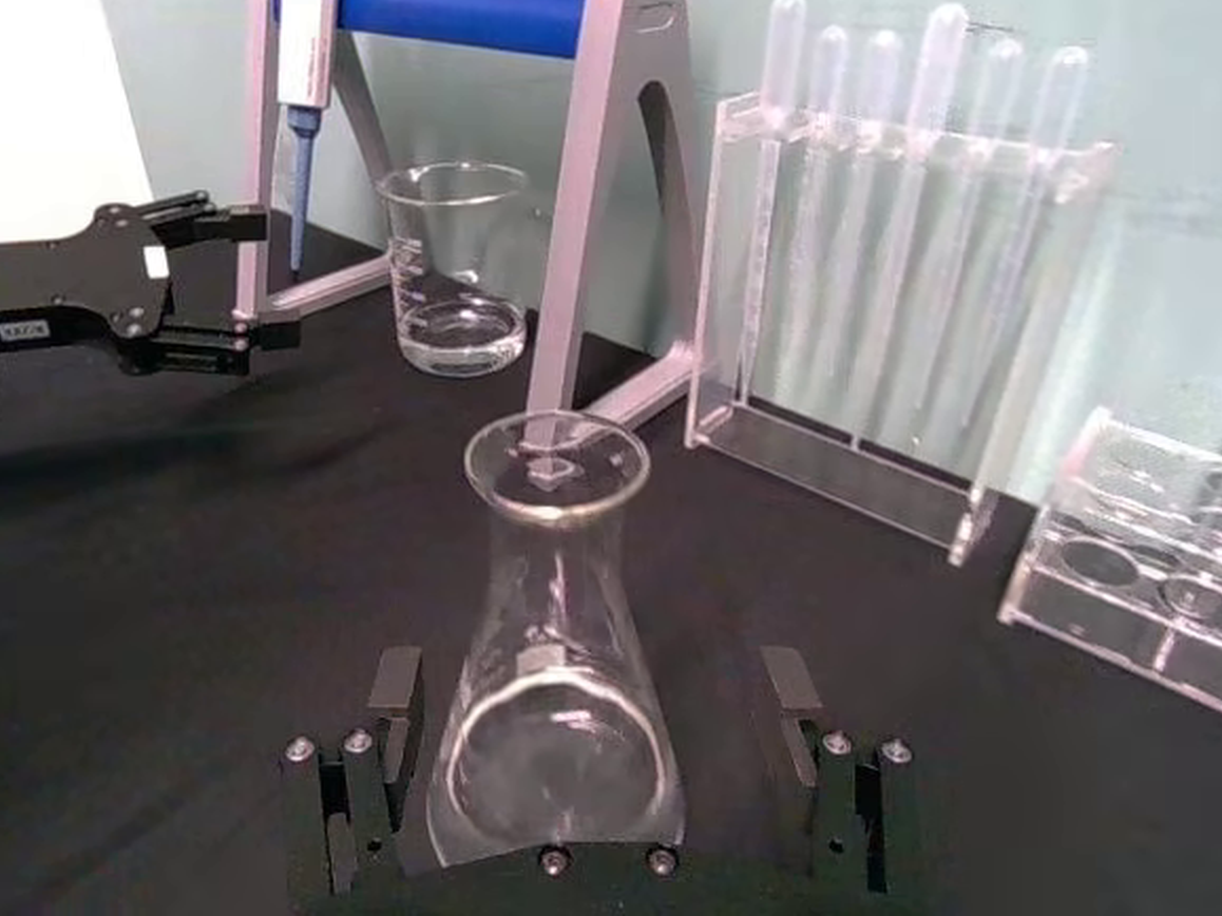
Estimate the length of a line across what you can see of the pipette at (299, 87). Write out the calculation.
Real size ≈ 2.9 cm
Edges: (280, 86), (331, 89)
Size in the image = √((331 - 280)² + (89 - 86)²) = 51 px
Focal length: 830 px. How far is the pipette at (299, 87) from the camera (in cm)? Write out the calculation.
Distance = focal length · real size / size in the image = 830 · 2.9 / 51 = 47.2 cm
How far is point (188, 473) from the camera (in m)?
0.45
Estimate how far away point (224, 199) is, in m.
0.92
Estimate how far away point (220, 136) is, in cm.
86.7
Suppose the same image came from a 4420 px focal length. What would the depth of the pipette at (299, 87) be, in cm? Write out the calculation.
Distance = focal length · real size / size in the image = 4420 · 2.9 / 51 = 251.3 cm
